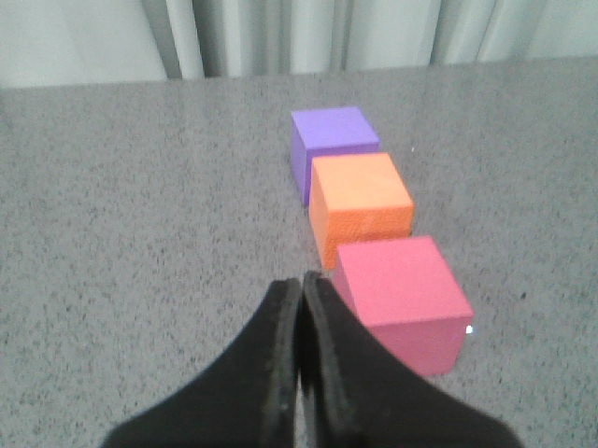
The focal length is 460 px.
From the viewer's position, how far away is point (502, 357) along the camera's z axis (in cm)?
28.4

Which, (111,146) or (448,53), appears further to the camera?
(448,53)

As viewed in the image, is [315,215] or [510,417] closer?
[510,417]

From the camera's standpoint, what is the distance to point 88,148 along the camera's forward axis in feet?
1.491

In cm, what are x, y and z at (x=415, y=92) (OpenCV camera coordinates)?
(14.2, -13.5, 56.3)

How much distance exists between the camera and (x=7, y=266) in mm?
335

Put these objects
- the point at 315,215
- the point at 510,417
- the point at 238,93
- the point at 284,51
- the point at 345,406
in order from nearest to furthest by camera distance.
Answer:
1. the point at 345,406
2. the point at 510,417
3. the point at 315,215
4. the point at 238,93
5. the point at 284,51

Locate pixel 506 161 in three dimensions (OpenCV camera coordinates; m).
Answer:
(0.202, -0.040, 0.449)

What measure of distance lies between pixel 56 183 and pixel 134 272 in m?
0.142

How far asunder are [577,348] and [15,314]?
0.361 metres

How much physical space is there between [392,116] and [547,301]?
26.9 centimetres

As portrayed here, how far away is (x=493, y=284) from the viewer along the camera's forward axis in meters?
0.328

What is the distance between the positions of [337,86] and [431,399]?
540 millimetres

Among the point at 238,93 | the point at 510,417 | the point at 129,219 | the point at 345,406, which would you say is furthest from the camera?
the point at 238,93

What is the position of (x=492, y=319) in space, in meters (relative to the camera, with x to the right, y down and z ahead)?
(0.127, 0.077, 0.305)

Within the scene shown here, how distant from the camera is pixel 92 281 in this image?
325 mm

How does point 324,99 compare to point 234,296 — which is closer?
point 234,296

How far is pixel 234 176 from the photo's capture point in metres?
0.423

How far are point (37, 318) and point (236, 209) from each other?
16.2 centimetres

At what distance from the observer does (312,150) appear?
359 millimetres

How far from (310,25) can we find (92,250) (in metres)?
0.387

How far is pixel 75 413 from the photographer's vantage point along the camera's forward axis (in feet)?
0.832

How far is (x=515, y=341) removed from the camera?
292 mm
